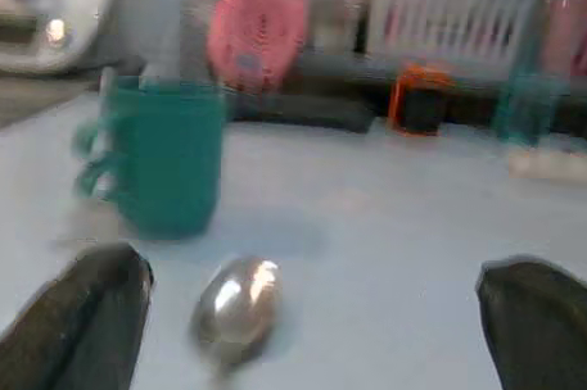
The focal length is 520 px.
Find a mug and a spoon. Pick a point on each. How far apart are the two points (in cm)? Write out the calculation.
Mug: pixel (161, 158), depth ~ 30.7 cm
Spoon: pixel (234, 312), depth ~ 24.0 cm
Gap in the image plane ~ 9.5 cm
Depth gap = 30.7 - 24.0 = 6.7 cm
Distance = sqrt(gap in the image plane**2 + depth gap**2) = sqrt(9.5**2 + 6.7**2) = 11.6 cm
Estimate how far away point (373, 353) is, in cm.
24.8
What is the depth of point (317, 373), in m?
0.23
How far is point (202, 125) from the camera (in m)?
0.31
